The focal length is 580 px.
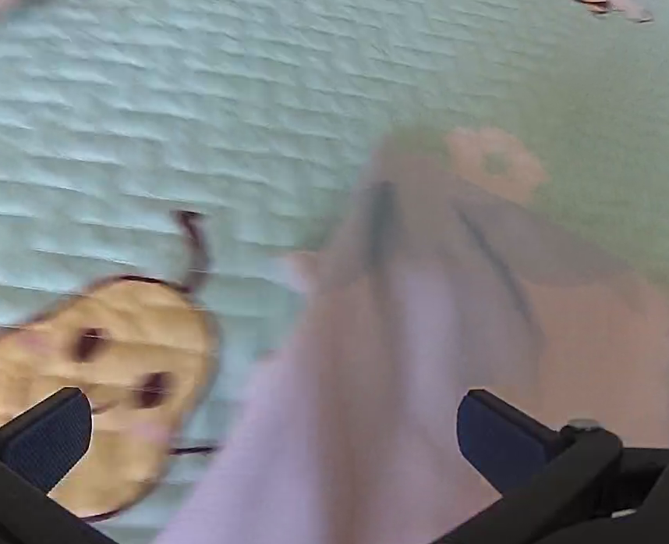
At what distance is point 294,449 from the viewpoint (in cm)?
18.1

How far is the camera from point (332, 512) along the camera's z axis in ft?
0.58

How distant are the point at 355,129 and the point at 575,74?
19.9 centimetres

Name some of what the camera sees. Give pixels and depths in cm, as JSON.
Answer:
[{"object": "pale lavender-white garment", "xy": [384, 364], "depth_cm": 20.7}, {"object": "stitched flower", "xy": [497, 161], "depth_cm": 28.3}, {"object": "mint green quilted bedspread", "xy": [126, 99], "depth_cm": 21.6}]

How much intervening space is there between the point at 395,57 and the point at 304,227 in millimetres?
126

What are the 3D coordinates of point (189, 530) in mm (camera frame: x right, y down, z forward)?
(-42, 78, 158)

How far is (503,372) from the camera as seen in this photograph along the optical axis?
0.23 meters

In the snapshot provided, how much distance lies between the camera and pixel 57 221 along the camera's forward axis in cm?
18.4

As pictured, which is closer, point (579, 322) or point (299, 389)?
point (299, 389)

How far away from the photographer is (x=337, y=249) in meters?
0.22

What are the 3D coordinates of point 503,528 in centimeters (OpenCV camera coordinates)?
(2.4, 3.5, 7.3)

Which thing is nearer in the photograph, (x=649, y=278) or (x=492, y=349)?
(x=492, y=349)

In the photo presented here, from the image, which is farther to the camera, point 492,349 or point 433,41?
point 433,41

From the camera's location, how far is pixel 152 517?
0.510 ft

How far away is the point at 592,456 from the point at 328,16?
0.26 meters

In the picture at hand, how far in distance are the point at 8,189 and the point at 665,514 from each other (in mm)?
207

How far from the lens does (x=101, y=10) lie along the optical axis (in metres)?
0.23

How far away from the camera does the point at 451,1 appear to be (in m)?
0.33
